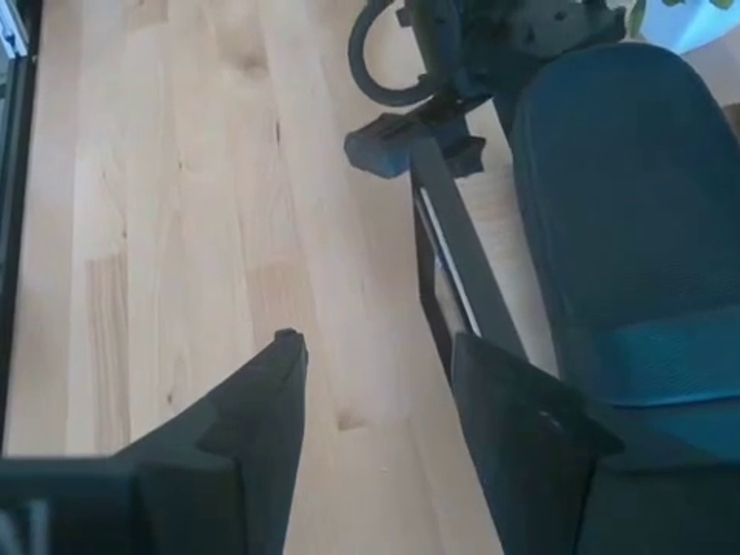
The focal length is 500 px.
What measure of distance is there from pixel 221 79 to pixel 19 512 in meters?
0.487

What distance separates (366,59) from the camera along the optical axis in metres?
0.457

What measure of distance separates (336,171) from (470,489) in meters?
0.254

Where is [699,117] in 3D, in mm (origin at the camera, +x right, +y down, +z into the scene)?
(125, -61, 197)

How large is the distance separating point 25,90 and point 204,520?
57.5 centimetres

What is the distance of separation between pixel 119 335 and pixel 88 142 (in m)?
0.198

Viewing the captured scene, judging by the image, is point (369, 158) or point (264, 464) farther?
point (369, 158)

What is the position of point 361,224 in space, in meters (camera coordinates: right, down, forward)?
(-0.007, -0.041, 0.387)

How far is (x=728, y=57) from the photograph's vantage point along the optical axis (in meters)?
0.429

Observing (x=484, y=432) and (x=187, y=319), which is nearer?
(x=484, y=432)

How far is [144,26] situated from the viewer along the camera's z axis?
0.500 meters

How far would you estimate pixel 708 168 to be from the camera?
7.46 inches

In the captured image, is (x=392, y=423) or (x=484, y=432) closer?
(x=484, y=432)

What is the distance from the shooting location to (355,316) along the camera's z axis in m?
0.357

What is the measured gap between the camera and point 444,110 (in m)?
0.291

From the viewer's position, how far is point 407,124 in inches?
11.23

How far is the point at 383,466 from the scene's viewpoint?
1.034 ft
